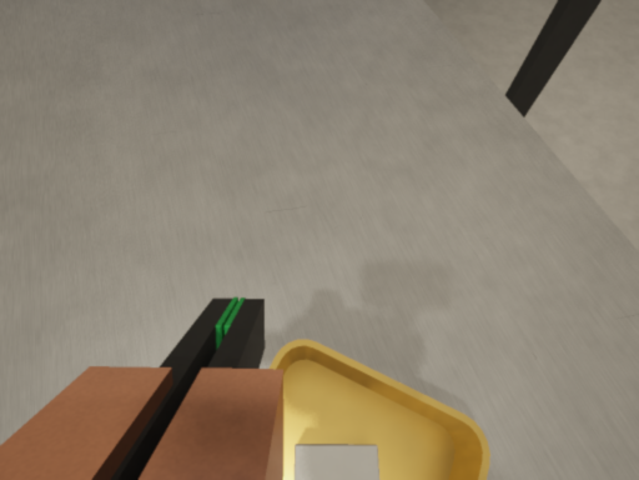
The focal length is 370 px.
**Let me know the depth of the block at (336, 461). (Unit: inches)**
Close to 9.1in.

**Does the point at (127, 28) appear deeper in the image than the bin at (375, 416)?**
yes

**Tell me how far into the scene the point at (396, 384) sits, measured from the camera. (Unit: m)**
Maybe 0.243m.

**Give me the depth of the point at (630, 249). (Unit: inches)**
Roughly 13.9in from the viewpoint.

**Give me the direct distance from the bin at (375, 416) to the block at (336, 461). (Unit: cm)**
It comes to 5.7cm.

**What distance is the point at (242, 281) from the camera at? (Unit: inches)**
13.0in.

